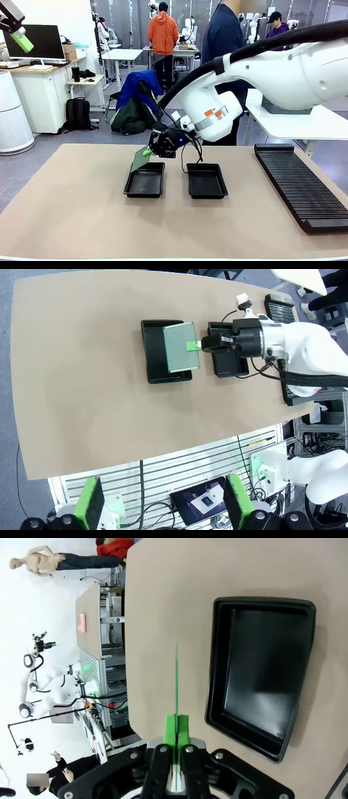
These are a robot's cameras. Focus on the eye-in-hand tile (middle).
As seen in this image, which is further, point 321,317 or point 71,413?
point 321,317

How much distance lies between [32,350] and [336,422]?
244.9 centimetres

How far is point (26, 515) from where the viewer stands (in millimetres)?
1163

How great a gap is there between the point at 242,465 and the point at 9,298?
1.754 m

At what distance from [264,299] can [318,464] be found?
718mm

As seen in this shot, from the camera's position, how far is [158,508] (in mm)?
792

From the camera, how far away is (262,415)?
0.837m

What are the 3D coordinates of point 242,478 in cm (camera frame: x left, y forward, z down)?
(-31.0, 95.2, 34.9)

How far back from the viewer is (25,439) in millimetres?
516

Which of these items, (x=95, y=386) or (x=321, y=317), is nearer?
(x=95, y=386)

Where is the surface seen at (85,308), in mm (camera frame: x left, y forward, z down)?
(254, 599, -266)

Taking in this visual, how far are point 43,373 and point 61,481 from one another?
36.4 centimetres

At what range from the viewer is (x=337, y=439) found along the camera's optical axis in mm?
1950

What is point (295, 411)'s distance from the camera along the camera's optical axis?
924 millimetres

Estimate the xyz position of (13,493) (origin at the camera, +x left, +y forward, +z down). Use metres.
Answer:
(1.042, 1.142, 0.601)

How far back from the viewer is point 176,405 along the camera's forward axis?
2.285 feet

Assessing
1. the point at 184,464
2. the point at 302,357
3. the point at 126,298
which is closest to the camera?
the point at 302,357

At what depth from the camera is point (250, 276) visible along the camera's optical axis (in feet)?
6.987

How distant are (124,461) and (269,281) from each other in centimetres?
256.6

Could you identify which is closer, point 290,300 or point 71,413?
point 71,413

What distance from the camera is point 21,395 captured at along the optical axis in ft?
1.699

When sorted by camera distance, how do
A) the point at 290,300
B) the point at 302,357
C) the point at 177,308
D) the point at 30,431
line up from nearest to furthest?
the point at 302,357 < the point at 30,431 < the point at 177,308 < the point at 290,300

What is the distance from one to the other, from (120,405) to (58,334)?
0.879 feet
